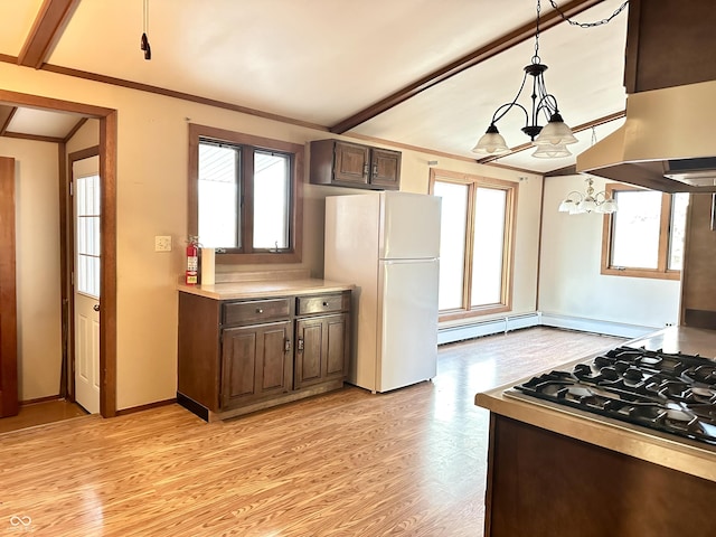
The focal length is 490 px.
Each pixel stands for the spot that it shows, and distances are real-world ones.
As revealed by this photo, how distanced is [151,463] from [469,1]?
3.33 m

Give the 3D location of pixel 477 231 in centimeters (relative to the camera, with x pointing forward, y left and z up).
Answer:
(668, -161, 51)

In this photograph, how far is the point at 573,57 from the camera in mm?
3967

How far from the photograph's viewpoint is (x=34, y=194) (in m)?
4.15

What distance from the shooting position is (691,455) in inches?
43.8

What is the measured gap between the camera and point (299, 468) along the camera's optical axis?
281 centimetres

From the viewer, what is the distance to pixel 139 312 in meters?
3.54

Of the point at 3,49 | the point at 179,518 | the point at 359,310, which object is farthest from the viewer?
the point at 359,310

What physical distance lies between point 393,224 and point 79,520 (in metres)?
2.82

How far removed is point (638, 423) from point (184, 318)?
10.3ft

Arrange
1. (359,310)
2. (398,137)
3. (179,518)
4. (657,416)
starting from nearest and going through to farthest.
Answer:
(657,416) < (179,518) < (359,310) < (398,137)

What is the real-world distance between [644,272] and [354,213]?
4512 mm

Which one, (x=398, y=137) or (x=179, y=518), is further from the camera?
(x=398, y=137)

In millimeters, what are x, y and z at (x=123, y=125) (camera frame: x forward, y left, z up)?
(3369, 1600, 974)

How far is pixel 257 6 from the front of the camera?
109 inches

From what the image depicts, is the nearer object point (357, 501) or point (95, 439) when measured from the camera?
point (357, 501)

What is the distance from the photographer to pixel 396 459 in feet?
9.72

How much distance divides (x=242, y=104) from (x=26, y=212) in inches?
80.4

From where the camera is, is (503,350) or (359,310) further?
(503,350)

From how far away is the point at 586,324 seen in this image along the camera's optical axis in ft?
23.3

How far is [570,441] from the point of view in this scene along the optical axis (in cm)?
133

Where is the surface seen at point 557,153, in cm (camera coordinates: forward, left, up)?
(277, -112, 64)

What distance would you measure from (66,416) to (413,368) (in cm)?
288
